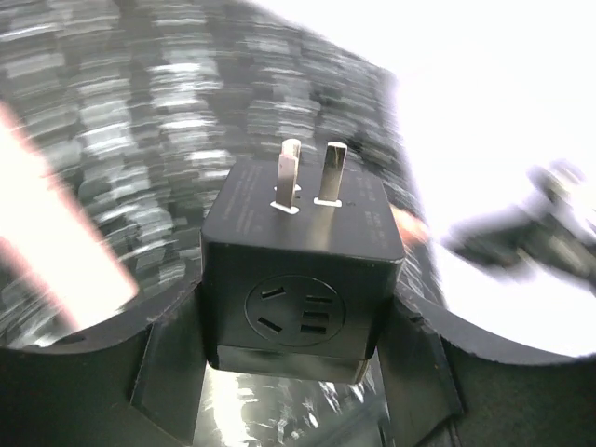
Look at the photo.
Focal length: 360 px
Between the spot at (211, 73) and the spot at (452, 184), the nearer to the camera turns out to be the spot at (211, 73).
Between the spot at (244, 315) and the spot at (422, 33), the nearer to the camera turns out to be the spot at (244, 315).
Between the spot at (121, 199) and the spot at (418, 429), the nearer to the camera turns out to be the spot at (418, 429).
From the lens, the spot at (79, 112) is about 37.7cm away.
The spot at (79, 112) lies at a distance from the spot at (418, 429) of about 42.4cm.
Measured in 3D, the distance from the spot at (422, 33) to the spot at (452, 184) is 36.0cm.
